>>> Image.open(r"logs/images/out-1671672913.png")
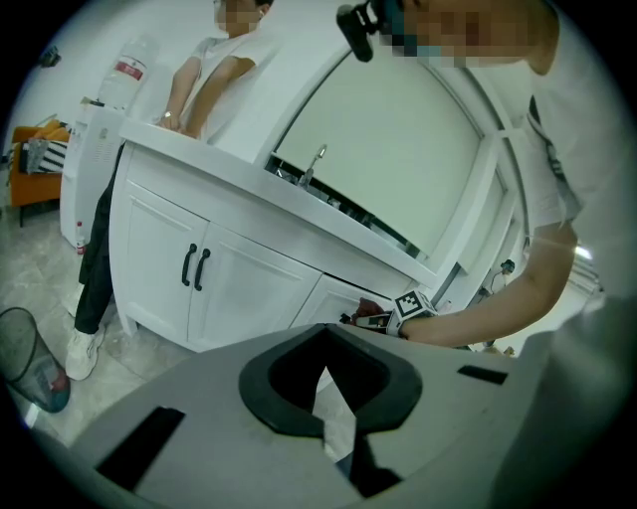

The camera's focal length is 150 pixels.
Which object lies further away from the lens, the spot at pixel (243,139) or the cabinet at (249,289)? The spot at pixel (243,139) is farther.
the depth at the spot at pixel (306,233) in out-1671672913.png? That's 32.8 centimeters.
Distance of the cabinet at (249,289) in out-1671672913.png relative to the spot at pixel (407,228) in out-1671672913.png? Roughly 116.7 centimeters.
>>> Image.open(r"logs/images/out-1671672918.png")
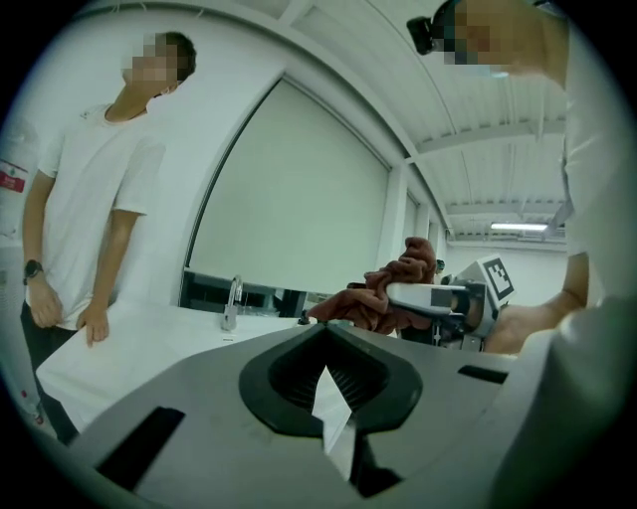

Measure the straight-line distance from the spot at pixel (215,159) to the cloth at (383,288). That's roughly 86.5 centimeters.
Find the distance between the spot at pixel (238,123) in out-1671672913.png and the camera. Looks like 53.6 centimeters.
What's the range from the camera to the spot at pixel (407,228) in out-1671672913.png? Roughly 108.6 centimeters from the viewpoint.
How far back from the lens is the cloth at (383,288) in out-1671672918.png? 16.3 centimeters.
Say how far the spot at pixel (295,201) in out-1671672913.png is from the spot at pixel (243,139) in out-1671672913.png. They're about 63.1 centimeters apart.
